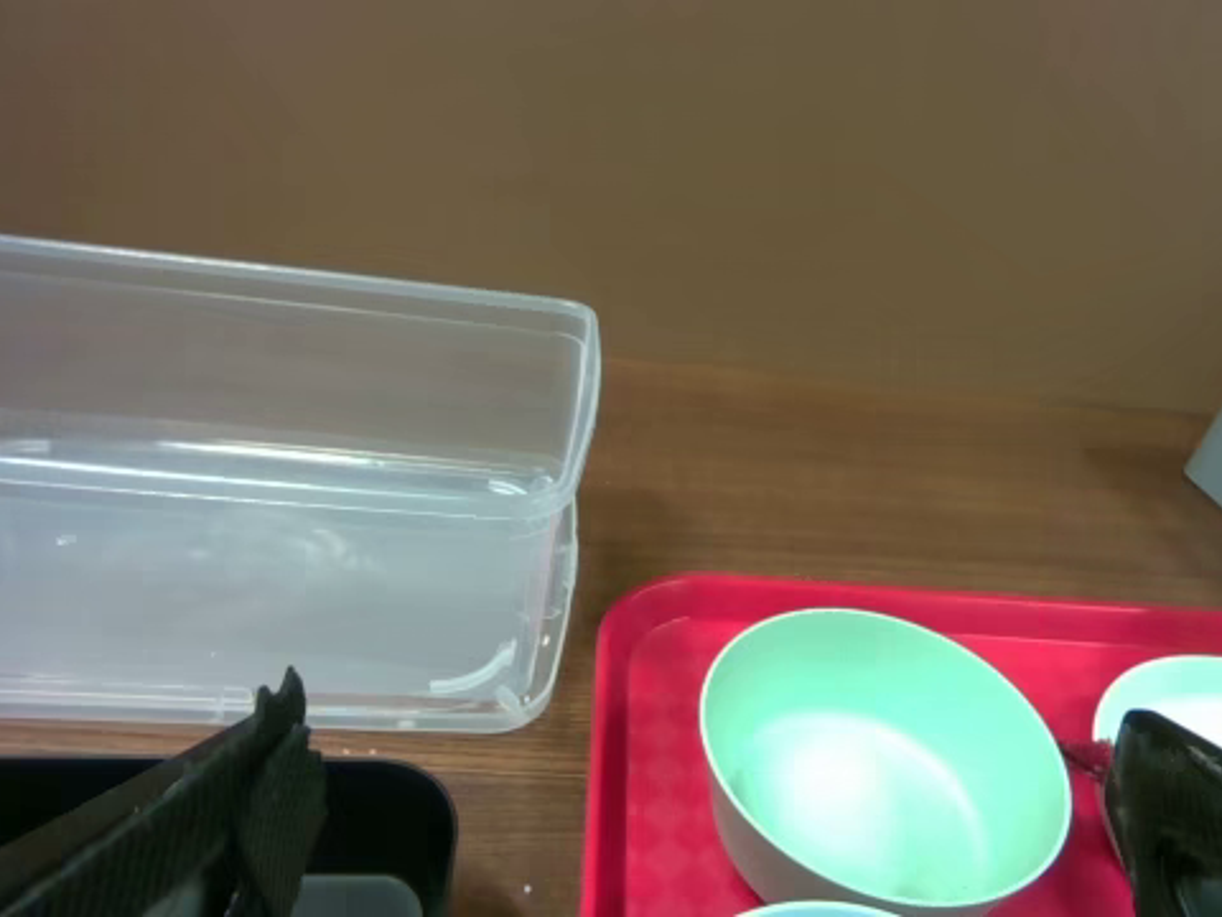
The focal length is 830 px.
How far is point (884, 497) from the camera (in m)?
0.493
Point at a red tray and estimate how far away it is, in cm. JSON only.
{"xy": [1060, 645], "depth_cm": 39.6}
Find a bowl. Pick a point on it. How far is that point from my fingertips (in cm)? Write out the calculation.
Where the fingertips would meet: pixel (706, 754), depth ≈ 9.5 cm
Bowl: pixel (892, 780), depth ≈ 30.8 cm
Forward = object depth − fingertip depth = 30.8 − 9.5 = 21.3 cm
Right of the fingertips ≈ 6.7 cm
Down from the fingertips ≈ 8.6 cm
Distance = √(forward² + right² + down²) = √(21.3² + 6.7² + 8.6²) = 23.9 cm
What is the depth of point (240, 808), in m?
0.081
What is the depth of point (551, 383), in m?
0.419
